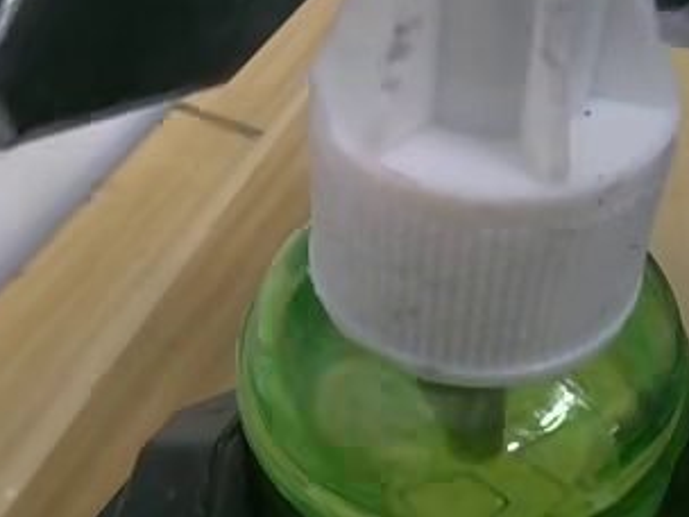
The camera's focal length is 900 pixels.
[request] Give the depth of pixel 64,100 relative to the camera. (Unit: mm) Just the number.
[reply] 65
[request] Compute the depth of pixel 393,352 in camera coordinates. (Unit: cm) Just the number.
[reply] 6.4
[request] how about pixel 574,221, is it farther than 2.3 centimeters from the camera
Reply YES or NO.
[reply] YES
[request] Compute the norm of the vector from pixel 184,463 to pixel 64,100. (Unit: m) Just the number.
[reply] 0.030
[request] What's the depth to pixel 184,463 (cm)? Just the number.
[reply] 7.4
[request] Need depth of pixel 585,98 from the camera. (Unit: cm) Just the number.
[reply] 5.6
